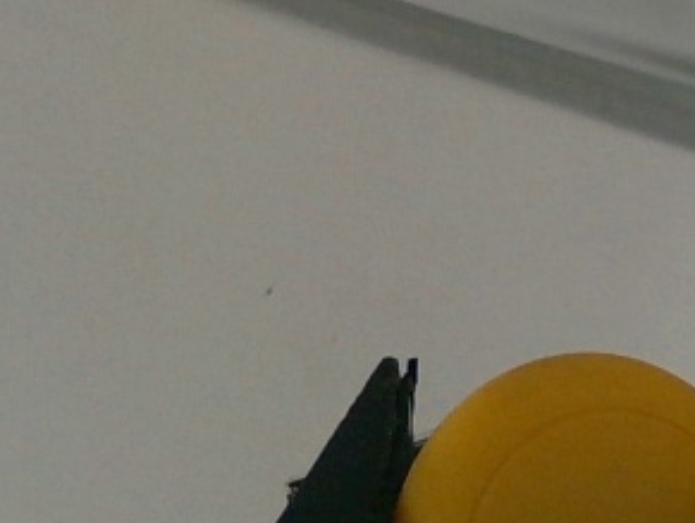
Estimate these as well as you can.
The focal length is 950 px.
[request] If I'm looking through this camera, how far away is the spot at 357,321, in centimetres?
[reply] 83.5 centimetres.
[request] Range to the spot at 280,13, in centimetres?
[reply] 85.5 centimetres.
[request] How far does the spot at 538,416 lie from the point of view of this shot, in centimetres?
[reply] 8.2 centimetres.
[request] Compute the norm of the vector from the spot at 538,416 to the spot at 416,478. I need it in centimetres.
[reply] 1.2 centimetres.
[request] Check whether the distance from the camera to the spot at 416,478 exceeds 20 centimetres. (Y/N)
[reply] N.
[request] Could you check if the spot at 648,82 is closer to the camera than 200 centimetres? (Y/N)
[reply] Y.
